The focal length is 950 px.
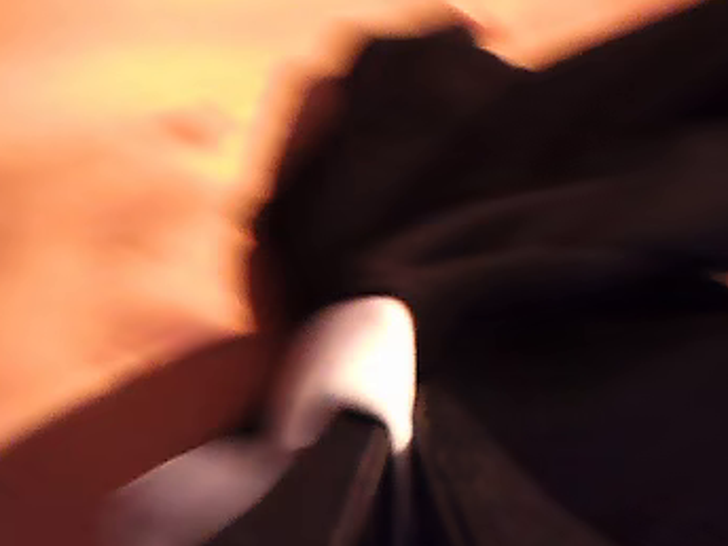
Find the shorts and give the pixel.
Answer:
(652, 212)

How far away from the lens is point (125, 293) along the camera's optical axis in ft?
1.226

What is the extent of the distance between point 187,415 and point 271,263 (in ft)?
0.231

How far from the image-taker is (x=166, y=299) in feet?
1.237

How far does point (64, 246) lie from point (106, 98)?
6.8 cm

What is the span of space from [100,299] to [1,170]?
0.215 ft

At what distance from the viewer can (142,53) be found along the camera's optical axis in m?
0.409

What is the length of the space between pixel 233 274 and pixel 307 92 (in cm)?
9.4

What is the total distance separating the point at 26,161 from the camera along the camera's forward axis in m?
0.380

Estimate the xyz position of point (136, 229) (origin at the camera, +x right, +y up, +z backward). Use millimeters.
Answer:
(-91, 18, -383)

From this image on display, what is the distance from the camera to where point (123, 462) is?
0.354 meters

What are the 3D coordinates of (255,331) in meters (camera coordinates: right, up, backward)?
(-0.043, -0.023, -0.383)

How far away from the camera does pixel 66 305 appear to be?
36.6cm

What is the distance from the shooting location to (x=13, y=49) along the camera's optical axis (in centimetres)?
39.4

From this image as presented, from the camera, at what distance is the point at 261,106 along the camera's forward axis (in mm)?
416
